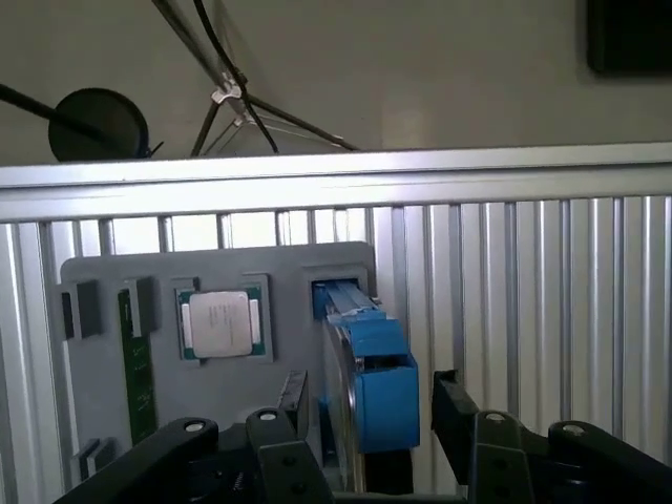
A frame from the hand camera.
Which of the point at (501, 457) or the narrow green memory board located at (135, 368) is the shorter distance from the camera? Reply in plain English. Out of the point at (501, 457) and the narrow green memory board located at (135, 368), closest to the camera is the point at (501, 457).
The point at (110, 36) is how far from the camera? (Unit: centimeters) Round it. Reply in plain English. From the viewpoint of this photo, the point at (110, 36) is 110 centimeters away.
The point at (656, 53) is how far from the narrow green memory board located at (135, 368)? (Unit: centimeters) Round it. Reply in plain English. The actual distance between the narrow green memory board located at (135, 368) and the point at (656, 53) is close to 145 centimeters.
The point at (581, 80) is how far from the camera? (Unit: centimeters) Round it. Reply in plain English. In camera coordinates, the point at (581, 80) has a depth of 117 centimeters.
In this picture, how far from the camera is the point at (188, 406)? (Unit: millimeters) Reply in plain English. In camera coordinates, the point at (188, 406) has a depth of 280 millimeters.
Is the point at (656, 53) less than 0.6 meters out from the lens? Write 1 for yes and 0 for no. 0
